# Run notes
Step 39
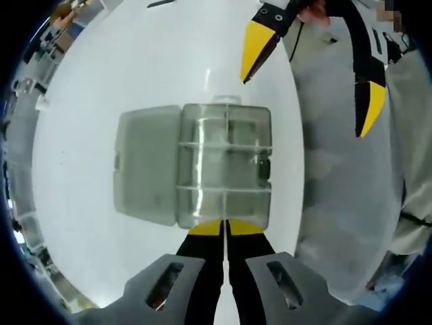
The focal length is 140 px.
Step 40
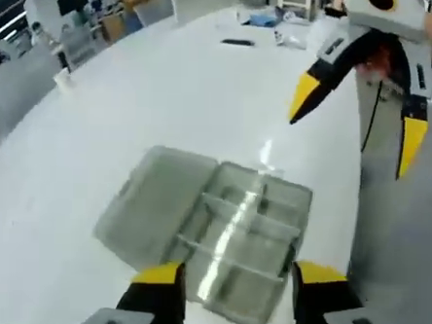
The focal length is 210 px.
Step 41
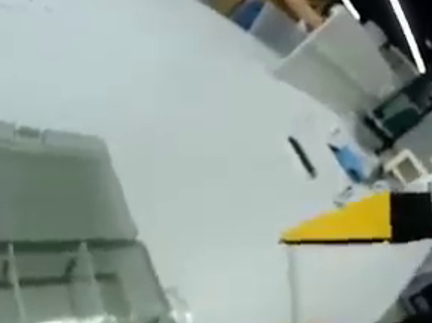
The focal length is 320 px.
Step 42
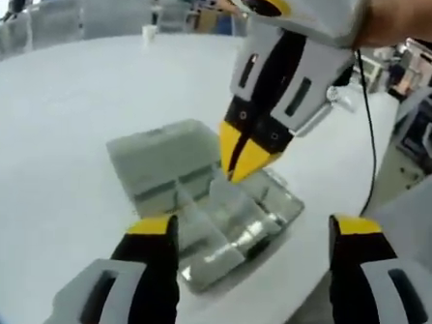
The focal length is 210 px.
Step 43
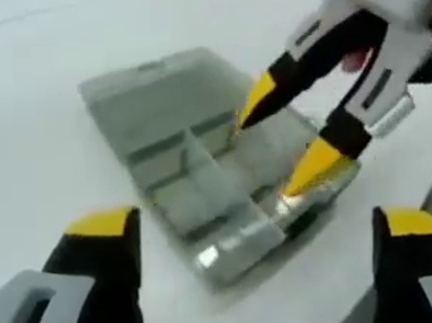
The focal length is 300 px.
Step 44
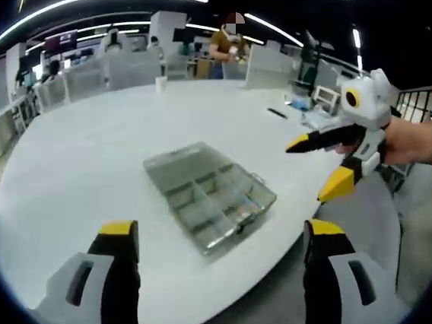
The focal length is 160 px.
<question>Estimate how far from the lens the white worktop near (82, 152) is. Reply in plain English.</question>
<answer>Approximately 35.8 cm.</answer>
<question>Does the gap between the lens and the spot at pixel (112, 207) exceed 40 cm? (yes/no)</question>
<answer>No.</answer>
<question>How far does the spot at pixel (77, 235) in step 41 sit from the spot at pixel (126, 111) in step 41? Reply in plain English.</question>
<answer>Estimated: 21.6 cm.</answer>
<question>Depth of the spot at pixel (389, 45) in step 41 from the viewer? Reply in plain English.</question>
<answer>Somewhere near 460.4 cm.</answer>
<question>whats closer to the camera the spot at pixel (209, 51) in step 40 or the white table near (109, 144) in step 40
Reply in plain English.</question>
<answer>The white table near (109, 144) in step 40 is closest.</answer>
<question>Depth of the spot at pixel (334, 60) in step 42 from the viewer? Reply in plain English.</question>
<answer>I'd say 9.1 cm.</answer>
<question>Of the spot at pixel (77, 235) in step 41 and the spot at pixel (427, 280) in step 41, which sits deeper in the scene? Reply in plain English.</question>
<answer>The spot at pixel (427, 280) in step 41 is more distant.</answer>
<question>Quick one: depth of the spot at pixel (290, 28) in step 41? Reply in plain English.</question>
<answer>Estimated at 148.0 cm.</answer>
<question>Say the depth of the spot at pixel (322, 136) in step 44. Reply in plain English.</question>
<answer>I'd say 21.4 cm.</answer>
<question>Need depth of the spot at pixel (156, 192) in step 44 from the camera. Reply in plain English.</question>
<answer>Roughly 30.8 cm from the viewpoint.</answer>
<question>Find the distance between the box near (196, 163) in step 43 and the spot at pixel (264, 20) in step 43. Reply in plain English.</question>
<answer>It comes to 35.6 cm.</answer>
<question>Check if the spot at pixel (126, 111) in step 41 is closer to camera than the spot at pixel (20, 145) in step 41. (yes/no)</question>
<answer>No.</answer>
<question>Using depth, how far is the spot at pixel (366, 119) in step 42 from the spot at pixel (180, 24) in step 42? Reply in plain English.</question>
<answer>I get 276.8 cm.</answer>
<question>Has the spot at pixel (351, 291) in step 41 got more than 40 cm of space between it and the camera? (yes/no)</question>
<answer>Yes.</answer>
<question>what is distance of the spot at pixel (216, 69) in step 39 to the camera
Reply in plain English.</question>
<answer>Approximately 23.1 cm.</answer>
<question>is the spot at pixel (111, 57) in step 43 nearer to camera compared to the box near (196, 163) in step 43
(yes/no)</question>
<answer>No.</answer>
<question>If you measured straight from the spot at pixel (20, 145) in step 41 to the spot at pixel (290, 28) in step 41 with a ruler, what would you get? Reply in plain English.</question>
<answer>Looks like 149.2 cm.</answer>
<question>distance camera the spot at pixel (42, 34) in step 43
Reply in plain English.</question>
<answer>The spot at pixel (42, 34) in step 43 sits about 36.7 cm away.</answer>
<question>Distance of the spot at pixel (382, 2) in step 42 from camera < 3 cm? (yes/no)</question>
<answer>No.</answer>
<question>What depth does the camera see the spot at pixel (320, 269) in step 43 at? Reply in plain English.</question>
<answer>Its depth is about 23.3 cm.</answer>
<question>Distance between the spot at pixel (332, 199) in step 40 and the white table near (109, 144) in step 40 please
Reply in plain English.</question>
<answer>I'd say 40.8 cm.</answer>
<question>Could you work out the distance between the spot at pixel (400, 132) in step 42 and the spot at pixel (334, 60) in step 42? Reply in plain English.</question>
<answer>Straight line: 337.2 cm.</answer>
